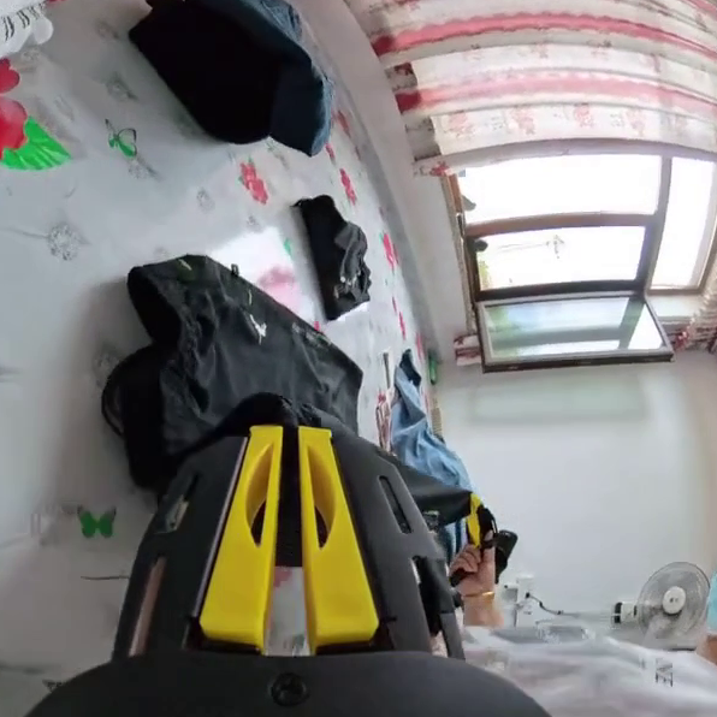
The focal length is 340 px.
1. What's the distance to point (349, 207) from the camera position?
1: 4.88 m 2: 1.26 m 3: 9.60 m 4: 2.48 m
2
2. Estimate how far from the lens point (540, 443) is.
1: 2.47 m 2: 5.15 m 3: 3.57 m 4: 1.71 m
1
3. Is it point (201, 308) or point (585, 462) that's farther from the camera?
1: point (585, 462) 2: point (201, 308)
1
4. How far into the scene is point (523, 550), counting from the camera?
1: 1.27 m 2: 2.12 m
2
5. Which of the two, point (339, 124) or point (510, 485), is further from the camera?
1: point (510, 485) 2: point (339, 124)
1
